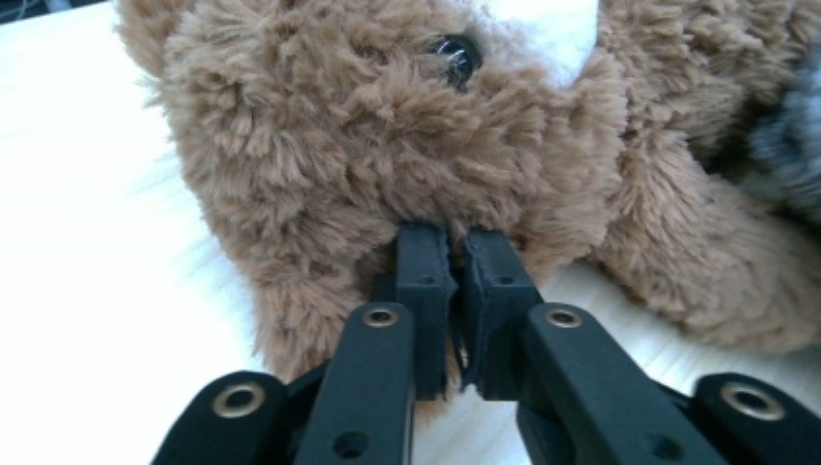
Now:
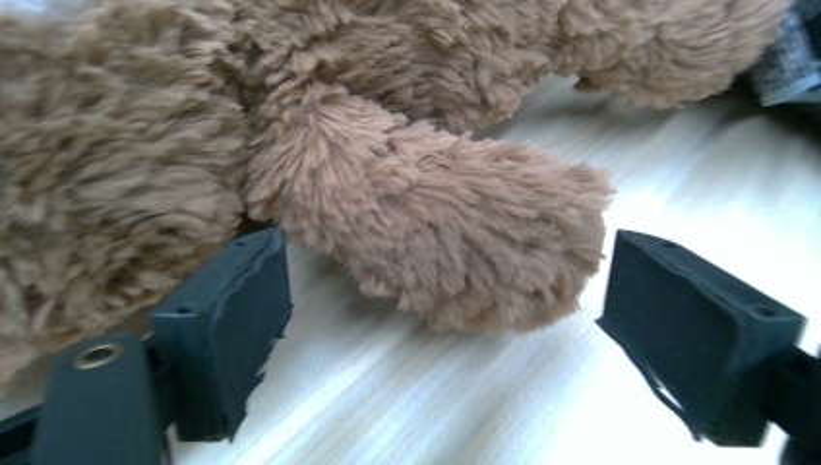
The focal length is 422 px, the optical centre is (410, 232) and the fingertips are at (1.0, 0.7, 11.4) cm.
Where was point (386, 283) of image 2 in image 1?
[683, 301]
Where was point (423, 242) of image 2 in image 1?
[738, 275]
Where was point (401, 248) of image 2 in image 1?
[716, 277]
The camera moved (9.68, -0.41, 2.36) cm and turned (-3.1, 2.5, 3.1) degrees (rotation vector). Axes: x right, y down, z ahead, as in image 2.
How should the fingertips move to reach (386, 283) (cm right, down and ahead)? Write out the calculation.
Match in image 1: (683, 301)
Lens distortion: small
Without the rotation = (683, 301) rotated by (3.1, -2.5, -3.1) degrees = (659, 262)
Disparity in x = 659 - 386 = 273 px
Pixels from centre = 659 - 410 = 249 px
Depth = (focal length * move right - pixels from centre * move ahead) / disparity = (422 * 9.68 - 249 * 2.36) / 273 = (4084.96 - 587.64) / 273 = 3497.32 / 273 = 12.8 cm
Right of the camera = (x - centre x) * depth / focal length = (386 - 410) * 12.8 / 422 = -0.7 cm
Down from the camera = (y - centre y) * depth / focal length = (283 - 232) * 12.8 / 422 = 1.5 cm
From the fingertips = (right, down, depth) - fingertips = (-0.7, 1.5, 12.8) - (1.0, 0.7, 11.4) = (-1.7, 0.8, 1.4) cm
Between the fingers? maybe
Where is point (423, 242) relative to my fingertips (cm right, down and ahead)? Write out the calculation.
Match in image 1: (738, 275)
Lens distortion: small
Without the rotation = (738, 275) rotated by (3.1, -2.5, -3.1) degrees = (710, 234)
Disparity in x = 710 - 423 = 287 px
Pixels from centre = 710 - 410 = 300 px
Depth = (focal length * move right - pixels from centre * move ahead) / disparity = (422 * 9.68 - 300 * 2.36) / 287 = (4084.96 - 708) / 287 = 3376.96 / 287 = 11.8 cm
Right of the camera = (x - centre x) * depth / focal length = (423 - 410) * 11.8 / 422 = 0.4 cm
Down from the camera = (y - centre y) * depth / focal length = (242 - 232) * 11.8 / 422 = 0.3 cm
From the fingertips = (right, down, depth) - fingertips = (0.4, 0.3, 11.8) - (1.0, 0.7, 11.4) = (-0.6, -0.4, 0.4) cm
Between the fingers? yes
